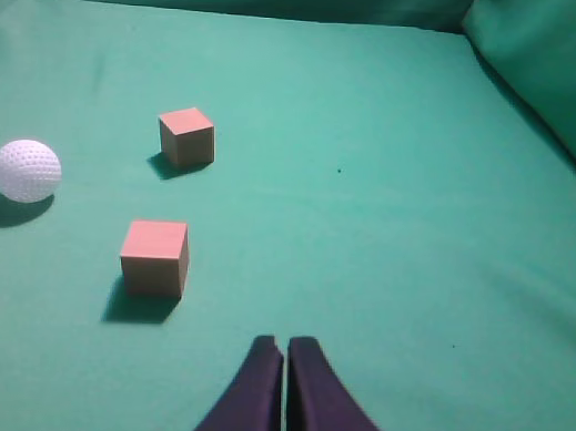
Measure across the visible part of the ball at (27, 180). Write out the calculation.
True size ≈ 4.0 cm
Edge pixels: (27, 139), (27, 203)
Size in the image = 203 − 139 = 64 px
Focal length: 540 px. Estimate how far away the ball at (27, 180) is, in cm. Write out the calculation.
Depth = focal length × true size / size in the image = 540 × 4.0 / 64 = 33.8 cm
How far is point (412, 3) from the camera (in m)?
0.64
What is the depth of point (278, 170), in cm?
38.9
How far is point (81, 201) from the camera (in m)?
0.35
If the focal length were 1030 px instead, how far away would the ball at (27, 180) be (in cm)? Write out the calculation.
Depth = focal length × true size / size in the image = 1030 × 4.0 / 64 = 64.4 cm
